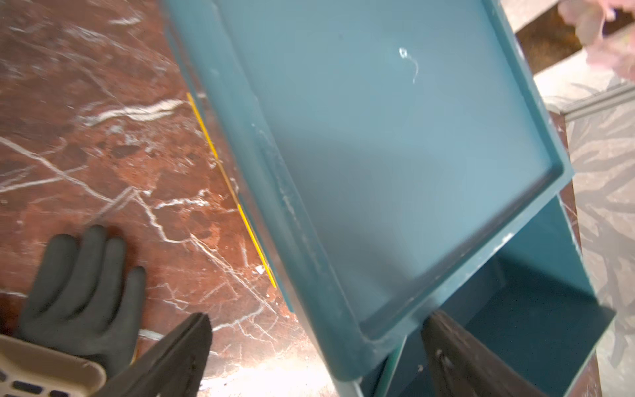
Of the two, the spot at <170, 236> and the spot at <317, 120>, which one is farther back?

the spot at <170, 236>

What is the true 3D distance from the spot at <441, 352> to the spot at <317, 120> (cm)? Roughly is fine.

10 centimeters

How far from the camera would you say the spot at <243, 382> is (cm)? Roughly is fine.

26 centimeters

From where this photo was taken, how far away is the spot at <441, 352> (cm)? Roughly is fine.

8 centimeters

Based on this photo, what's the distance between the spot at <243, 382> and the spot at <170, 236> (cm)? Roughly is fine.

18 centimeters

